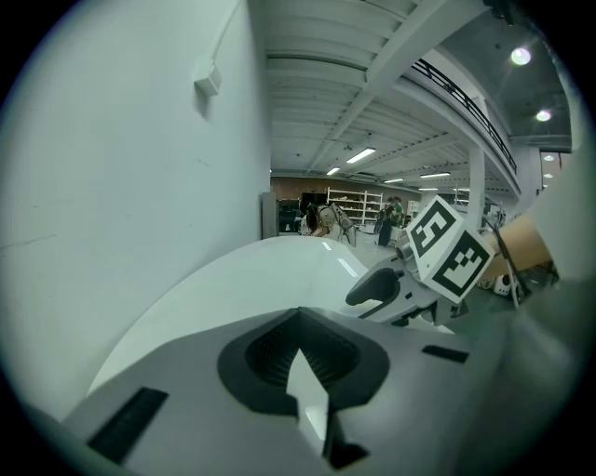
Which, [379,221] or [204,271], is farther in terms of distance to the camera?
[379,221]

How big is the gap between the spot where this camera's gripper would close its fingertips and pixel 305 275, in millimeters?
274

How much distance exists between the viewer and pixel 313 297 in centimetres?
28.5

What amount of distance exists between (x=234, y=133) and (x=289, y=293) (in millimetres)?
755

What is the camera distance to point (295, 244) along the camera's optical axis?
2.149ft

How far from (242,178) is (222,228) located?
39.5cm

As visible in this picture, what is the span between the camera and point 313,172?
420.9 centimetres

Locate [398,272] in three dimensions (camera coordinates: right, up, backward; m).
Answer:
(0.147, -0.050, -0.175)

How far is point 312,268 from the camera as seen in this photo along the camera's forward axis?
0.425 m

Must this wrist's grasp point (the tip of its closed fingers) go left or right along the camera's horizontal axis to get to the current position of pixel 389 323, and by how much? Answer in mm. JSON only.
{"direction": "right", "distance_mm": 102}

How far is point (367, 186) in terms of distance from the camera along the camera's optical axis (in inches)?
163.73

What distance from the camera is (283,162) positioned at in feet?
14.455

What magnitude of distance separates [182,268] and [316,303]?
34.0 centimetres

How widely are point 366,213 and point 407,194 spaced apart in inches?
67.21

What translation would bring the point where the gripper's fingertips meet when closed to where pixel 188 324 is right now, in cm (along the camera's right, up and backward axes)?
(-18.8, -9.2, -6.9)

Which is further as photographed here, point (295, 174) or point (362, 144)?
point (295, 174)

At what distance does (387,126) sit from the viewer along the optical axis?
82.72 inches

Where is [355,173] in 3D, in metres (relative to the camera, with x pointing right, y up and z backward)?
(1.857, 2.063, -4.038)

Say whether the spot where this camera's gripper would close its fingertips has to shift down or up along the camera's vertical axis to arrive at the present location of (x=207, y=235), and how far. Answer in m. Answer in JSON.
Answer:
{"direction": "up", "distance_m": 0.062}

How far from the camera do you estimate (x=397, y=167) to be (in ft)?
12.630

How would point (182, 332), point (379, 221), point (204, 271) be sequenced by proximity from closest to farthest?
point (182, 332) → point (204, 271) → point (379, 221)

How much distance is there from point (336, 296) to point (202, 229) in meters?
0.435

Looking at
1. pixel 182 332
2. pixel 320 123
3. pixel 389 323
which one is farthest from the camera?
pixel 320 123

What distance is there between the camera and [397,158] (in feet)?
10.485

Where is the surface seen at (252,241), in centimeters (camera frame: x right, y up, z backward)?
(-35.1, -2.4, -109.9)

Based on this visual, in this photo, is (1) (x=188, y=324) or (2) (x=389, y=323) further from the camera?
(1) (x=188, y=324)

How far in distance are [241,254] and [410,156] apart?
16.161 ft
